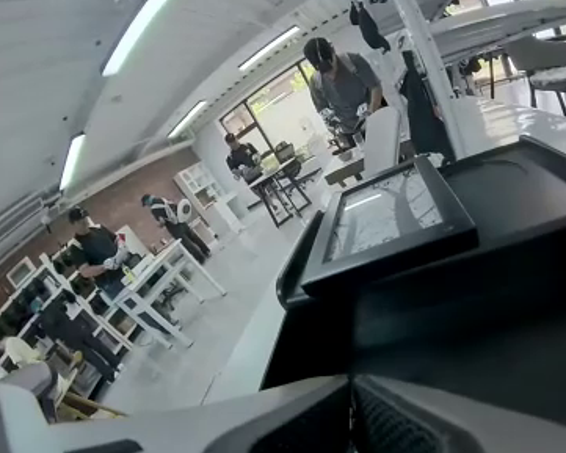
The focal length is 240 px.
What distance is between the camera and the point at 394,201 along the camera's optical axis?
0.178 m

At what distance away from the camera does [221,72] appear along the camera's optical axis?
3.977 m

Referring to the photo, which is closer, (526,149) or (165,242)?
(526,149)

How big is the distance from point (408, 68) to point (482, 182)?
418mm

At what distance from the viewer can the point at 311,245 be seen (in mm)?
224

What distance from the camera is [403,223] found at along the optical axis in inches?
5.67

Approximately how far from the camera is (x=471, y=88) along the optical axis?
3514 mm

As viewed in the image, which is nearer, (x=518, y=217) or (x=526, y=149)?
(x=518, y=217)

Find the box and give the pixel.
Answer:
[533,323]

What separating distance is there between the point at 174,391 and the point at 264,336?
2112mm

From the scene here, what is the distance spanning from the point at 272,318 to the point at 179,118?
213.63 inches

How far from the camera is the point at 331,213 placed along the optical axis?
0.223 meters

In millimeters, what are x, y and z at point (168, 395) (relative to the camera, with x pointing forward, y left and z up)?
(1725, 1063, -1361)

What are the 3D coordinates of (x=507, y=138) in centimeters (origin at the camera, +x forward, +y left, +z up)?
(61.1, -78.4, 36.9)

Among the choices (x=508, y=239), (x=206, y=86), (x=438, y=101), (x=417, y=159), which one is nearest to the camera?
(x=508, y=239)

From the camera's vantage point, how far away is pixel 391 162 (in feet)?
1.666

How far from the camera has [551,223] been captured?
0.076 m

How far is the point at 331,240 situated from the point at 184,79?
4.595m
